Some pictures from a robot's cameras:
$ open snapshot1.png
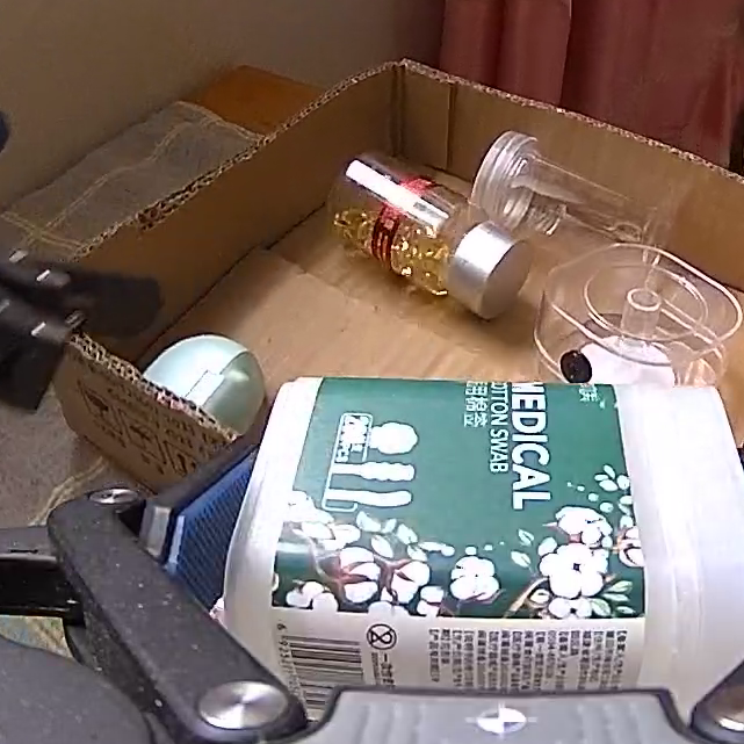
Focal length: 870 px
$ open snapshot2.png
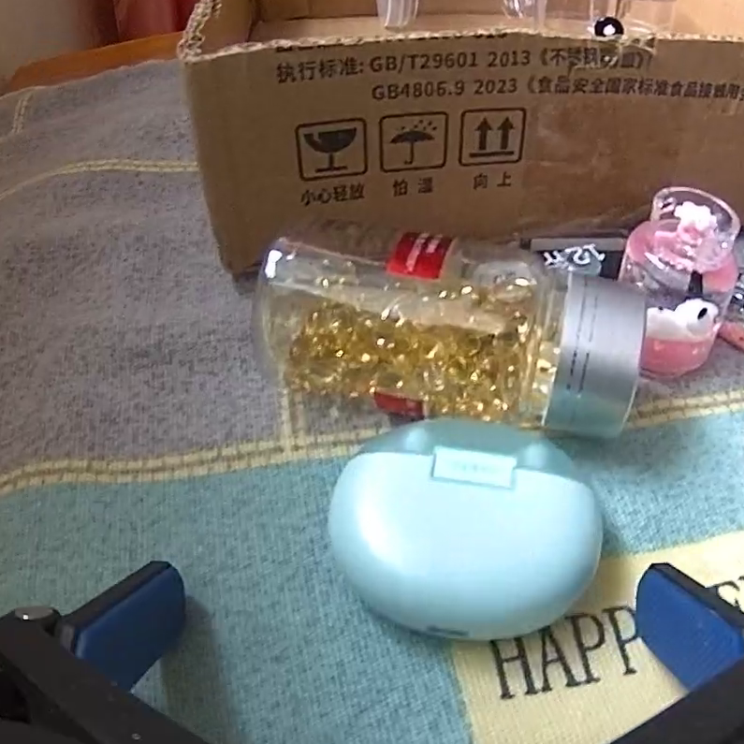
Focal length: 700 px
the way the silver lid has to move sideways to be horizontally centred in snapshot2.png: left.
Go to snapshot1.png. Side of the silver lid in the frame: right.
